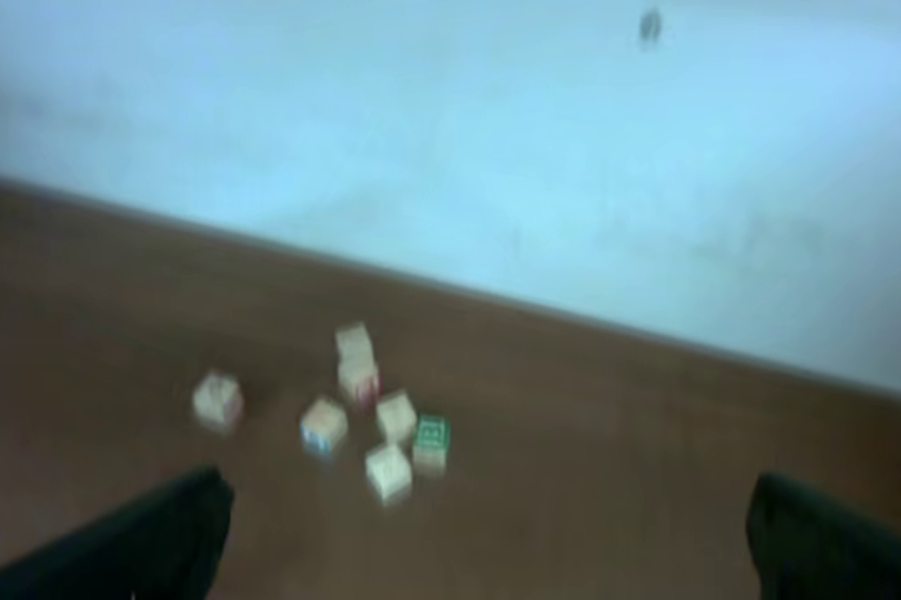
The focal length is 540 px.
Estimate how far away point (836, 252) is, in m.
0.517
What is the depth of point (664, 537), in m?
0.487
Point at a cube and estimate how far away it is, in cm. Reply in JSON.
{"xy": [387, 472], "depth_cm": 47.0}
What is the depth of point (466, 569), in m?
0.452
